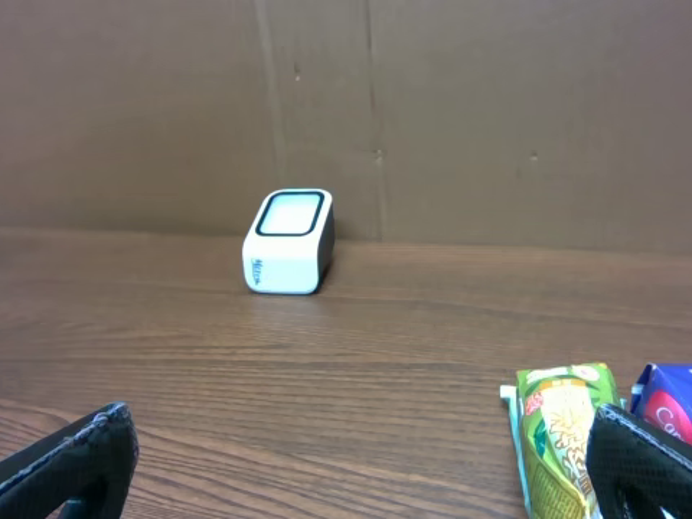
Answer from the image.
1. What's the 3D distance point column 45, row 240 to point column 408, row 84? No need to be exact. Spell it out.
Six hundred forty-four millimetres.
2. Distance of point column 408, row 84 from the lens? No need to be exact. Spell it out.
Five hundred seventy-two millimetres.
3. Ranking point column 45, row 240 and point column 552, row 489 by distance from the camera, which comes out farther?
Point column 45, row 240.
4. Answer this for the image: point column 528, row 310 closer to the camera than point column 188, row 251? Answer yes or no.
Yes.
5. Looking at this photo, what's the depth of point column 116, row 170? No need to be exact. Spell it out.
Seven hundred seventy-eight millimetres.
